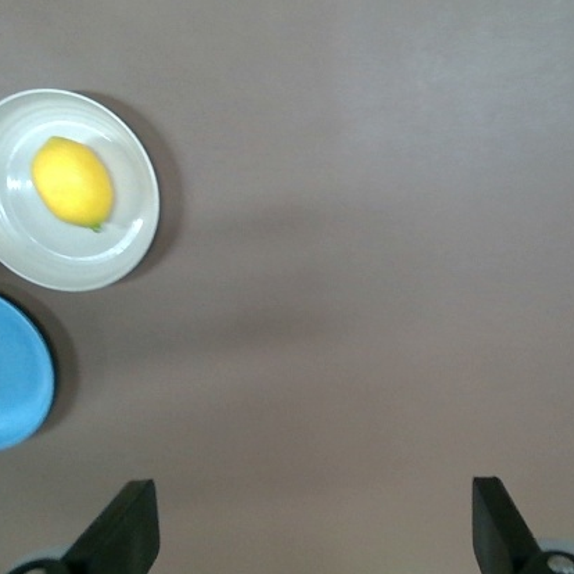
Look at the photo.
[INFO] lateral and vertical TCP move to the lemon near column 72, row 180: Left: 9.4 inches and up: 4.8 inches
[INFO] remaining fingertip advance to the lemon near column 72, row 180: 13.3 inches
